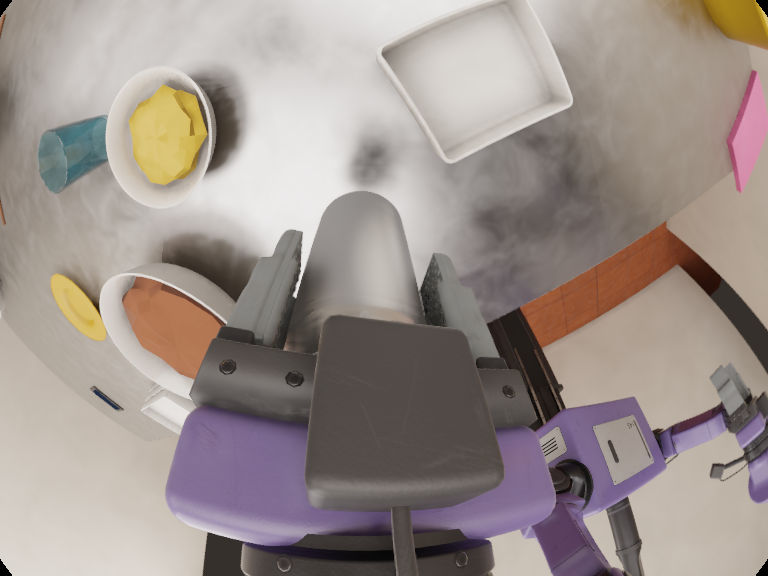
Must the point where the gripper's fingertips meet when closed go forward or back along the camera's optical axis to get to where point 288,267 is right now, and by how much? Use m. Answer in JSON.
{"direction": "back", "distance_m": 0.041}

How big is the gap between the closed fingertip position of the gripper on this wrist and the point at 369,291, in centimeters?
4.5

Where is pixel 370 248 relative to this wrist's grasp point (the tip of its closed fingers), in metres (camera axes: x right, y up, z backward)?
(0.004, 0.006, 0.015)

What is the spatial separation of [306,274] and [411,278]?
2.14 inches

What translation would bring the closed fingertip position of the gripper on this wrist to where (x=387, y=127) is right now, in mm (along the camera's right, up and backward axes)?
(14, 151, -103)

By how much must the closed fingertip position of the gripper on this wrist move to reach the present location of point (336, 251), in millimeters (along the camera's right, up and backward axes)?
(-14, 4, 16)

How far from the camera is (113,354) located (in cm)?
49.1

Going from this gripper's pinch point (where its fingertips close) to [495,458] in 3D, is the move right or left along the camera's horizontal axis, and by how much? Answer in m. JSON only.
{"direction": "right", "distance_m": 0.028}

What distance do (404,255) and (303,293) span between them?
62mm

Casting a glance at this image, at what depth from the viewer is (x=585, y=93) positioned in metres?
0.221

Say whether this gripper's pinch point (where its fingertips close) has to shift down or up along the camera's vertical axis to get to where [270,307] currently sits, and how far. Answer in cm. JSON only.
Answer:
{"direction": "down", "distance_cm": 2.1}

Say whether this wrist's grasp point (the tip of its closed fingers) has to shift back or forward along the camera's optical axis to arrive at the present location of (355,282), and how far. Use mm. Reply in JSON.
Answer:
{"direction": "back", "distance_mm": 38}

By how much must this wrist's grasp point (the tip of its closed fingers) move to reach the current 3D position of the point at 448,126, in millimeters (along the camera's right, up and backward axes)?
(77, 153, -99)

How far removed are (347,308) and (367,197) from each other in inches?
4.68

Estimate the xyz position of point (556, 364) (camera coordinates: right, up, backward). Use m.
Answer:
(1.305, -0.579, -1.817)

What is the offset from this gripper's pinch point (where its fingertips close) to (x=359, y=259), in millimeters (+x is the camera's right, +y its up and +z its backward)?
(-1, -1, 24)

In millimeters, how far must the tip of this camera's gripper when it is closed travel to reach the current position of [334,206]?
66

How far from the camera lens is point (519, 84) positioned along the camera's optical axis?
22.2 cm

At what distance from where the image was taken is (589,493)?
1.063ft

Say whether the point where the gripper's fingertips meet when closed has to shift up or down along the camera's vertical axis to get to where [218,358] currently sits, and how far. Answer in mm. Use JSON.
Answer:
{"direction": "down", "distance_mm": 33}
